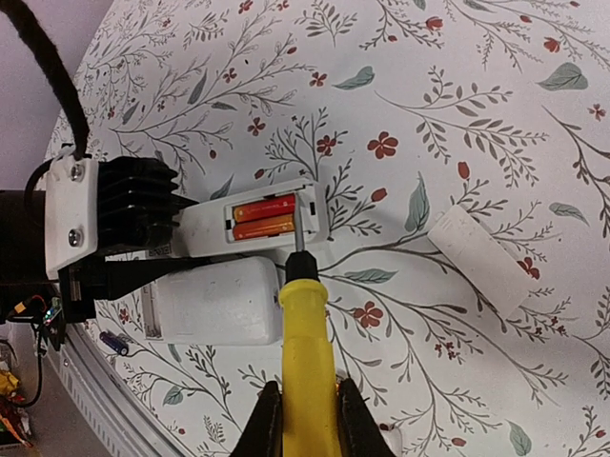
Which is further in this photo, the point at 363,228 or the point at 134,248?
the point at 363,228

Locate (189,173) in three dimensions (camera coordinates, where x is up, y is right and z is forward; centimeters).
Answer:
(4.3, -9.4, 24.7)

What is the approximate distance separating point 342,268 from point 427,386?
0.270 feet

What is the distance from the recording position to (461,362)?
147mm

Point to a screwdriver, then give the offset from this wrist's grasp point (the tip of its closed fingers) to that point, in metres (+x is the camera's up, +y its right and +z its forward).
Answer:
(305, 325), offset (0.020, -0.002, 0.012)

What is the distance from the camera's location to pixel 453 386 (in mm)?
146

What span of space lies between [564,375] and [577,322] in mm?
29

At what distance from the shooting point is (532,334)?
0.433ft

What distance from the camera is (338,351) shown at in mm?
177

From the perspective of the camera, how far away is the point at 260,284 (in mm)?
184

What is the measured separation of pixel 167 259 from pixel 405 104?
17.6 cm

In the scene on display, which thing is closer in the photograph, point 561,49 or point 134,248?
point 134,248

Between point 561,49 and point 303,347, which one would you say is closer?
point 303,347

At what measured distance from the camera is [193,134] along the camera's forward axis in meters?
0.25

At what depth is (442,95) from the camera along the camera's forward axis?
0.17 metres

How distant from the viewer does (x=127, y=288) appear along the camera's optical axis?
0.550 feet

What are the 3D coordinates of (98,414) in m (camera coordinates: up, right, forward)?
(-0.222, -0.246, 0.286)

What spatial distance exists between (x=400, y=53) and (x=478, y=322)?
164 millimetres
